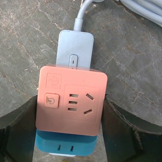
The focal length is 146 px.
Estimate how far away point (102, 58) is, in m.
0.211
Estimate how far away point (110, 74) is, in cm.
21.5
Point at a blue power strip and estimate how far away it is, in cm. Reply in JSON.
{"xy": [76, 47], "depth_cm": 18.2}
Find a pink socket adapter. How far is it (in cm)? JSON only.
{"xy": [72, 97], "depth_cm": 12.8}
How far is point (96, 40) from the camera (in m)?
0.207
